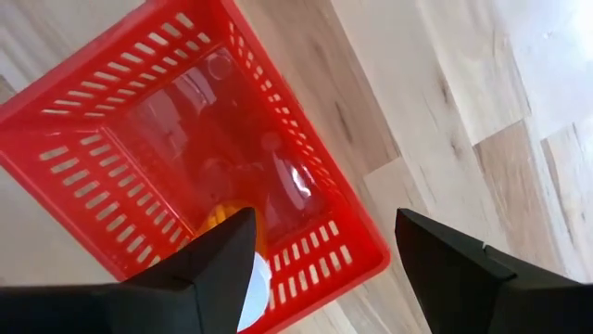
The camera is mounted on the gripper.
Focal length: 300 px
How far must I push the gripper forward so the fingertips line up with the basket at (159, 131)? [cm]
7.4
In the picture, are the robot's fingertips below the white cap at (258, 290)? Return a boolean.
false
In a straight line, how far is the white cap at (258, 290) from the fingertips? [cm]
5.3
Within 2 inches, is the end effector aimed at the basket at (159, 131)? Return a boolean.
false
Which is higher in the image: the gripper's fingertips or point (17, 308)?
the gripper's fingertips
